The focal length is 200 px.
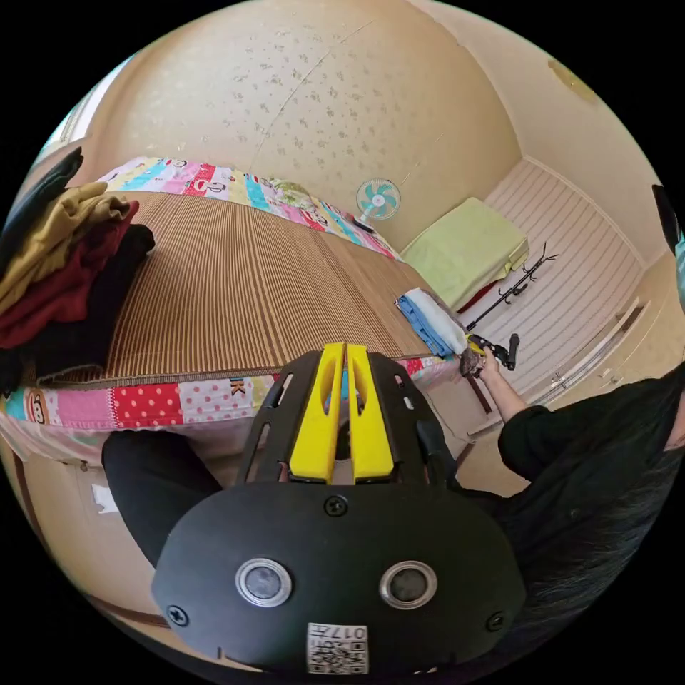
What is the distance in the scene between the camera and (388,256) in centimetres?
129.6

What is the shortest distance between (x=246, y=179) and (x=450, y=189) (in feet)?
6.133

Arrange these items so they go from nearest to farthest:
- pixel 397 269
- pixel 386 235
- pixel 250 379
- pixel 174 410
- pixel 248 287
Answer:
pixel 174 410 → pixel 250 379 → pixel 248 287 → pixel 397 269 → pixel 386 235

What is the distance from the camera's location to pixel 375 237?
4.809 ft

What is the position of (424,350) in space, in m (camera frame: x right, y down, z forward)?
(0.308, 0.009, 0.762)

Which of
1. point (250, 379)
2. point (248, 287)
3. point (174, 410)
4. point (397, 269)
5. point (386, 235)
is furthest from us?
point (386, 235)

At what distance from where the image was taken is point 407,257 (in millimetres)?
2065

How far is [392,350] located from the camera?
0.632m

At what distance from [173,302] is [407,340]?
71.5cm

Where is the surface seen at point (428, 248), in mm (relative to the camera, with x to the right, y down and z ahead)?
(884, -1071, 1906)

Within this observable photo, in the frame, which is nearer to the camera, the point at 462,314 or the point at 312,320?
the point at 312,320

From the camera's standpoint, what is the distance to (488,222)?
150.6 centimetres

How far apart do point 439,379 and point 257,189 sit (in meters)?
1.457

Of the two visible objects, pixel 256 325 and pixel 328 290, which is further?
pixel 328 290

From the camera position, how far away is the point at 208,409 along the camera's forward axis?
0.271 metres

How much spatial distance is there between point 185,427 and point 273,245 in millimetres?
616

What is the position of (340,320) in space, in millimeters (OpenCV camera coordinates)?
(-16, -79, 567)

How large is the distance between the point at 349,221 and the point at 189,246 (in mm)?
1285

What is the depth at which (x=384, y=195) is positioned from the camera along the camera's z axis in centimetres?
125.4

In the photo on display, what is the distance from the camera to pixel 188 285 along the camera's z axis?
1.131 feet

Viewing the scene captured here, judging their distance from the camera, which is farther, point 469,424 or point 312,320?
point 469,424

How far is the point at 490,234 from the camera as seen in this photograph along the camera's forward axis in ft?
4.966

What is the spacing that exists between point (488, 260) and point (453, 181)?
882 millimetres
